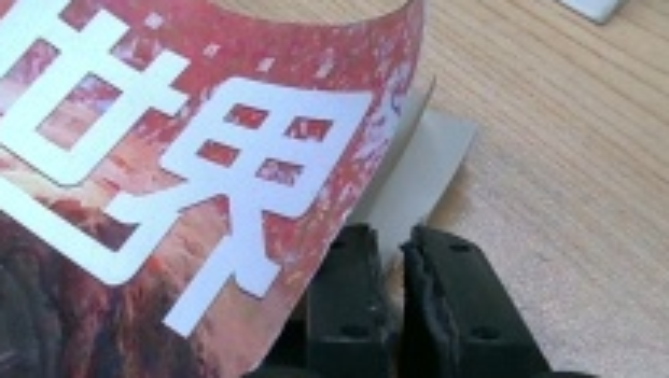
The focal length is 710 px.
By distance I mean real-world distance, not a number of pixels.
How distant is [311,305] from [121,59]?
0.205 ft

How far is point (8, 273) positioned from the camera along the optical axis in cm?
9.5

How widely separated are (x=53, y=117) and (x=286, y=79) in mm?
39

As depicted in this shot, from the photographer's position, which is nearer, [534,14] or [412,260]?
[412,260]

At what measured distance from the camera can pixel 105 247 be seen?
0.315ft

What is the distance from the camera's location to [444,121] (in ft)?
0.428

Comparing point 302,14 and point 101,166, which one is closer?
point 101,166

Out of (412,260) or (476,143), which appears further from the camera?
(476,143)

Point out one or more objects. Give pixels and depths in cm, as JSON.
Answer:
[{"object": "cover", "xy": [134, 153], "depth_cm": 10.5}]

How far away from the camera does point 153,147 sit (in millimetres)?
105

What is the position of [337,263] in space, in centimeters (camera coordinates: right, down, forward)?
(0.0, 1.0, 9.0)

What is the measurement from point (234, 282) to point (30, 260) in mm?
30

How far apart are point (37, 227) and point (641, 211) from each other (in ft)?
0.315

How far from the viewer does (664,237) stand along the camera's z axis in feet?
0.380

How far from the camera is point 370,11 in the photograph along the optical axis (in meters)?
0.147

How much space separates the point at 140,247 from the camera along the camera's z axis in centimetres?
9.5

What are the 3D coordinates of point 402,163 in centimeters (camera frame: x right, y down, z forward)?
(1.1, -0.4, 11.9)

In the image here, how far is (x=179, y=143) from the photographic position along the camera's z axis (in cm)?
10.4
